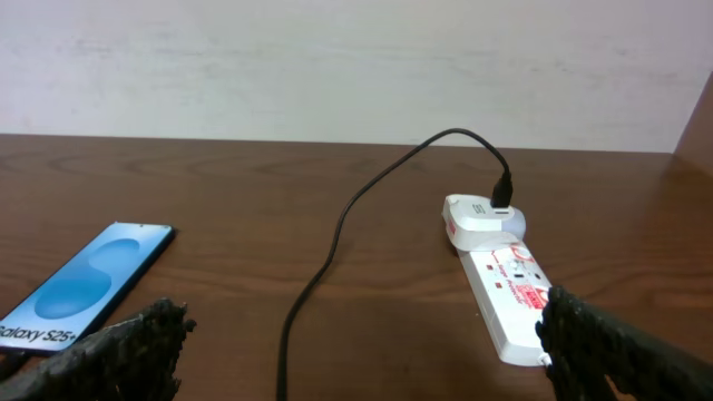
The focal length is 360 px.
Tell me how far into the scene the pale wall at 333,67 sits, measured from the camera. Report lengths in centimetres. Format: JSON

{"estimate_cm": 55.8}

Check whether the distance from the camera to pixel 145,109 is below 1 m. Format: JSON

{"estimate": true}

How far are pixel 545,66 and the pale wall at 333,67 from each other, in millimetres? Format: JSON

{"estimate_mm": 331}

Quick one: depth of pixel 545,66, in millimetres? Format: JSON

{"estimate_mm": 562}

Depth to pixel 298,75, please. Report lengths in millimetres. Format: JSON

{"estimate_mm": 563}

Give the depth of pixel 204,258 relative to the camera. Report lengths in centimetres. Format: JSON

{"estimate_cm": 36.3}

